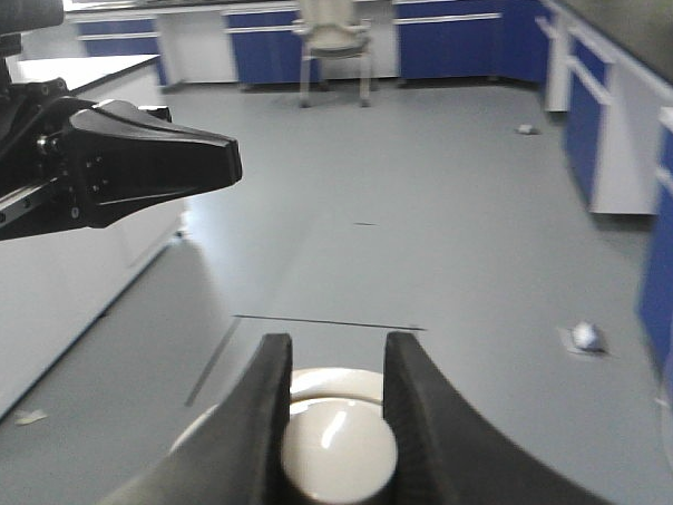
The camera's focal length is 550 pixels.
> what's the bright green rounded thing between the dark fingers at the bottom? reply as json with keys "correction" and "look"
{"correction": "it isn't bright green, it's cream or off-white", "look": "smooth, shiny and rounded"}
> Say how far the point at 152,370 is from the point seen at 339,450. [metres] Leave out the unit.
1.70
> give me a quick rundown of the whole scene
it looks like a lab or workroom with a wide, mostly open floor and cabinets along the back and right side. parts of a black gripper are in the foreground, with something smooth and rounded near the bottom.
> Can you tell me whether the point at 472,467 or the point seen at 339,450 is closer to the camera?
point at 472,467
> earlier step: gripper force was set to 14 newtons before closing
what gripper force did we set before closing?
the gripper force was set to 14 newtons.
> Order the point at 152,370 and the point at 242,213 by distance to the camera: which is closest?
point at 152,370
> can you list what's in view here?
there are black gripper parts, a smooth rounded cream object, a pale chair, blue and white cabinets, a dark countertop and a grey floor.
